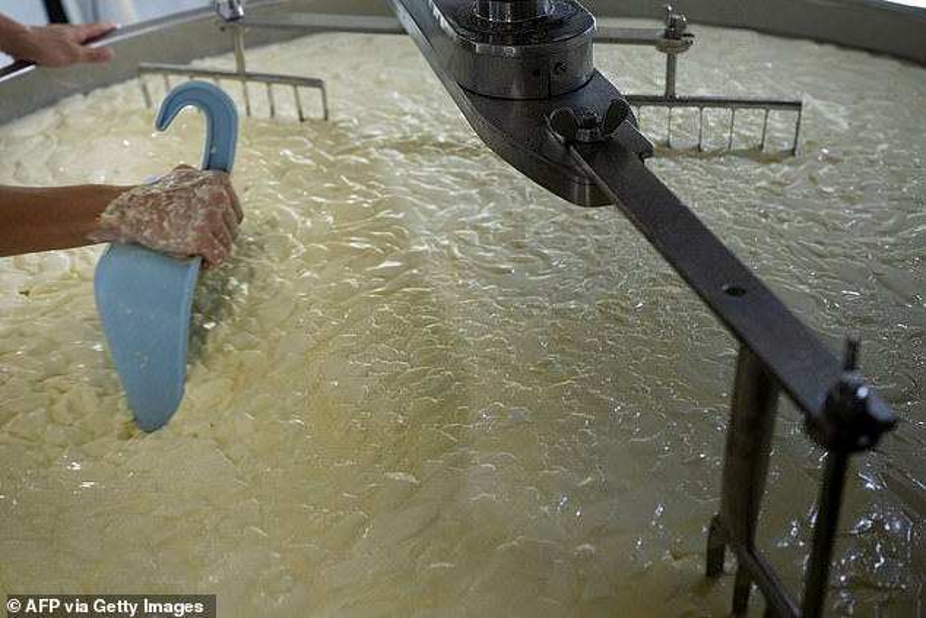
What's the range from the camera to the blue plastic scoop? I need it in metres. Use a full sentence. The camera is separated from the blue plastic scoop by 1.34 metres.
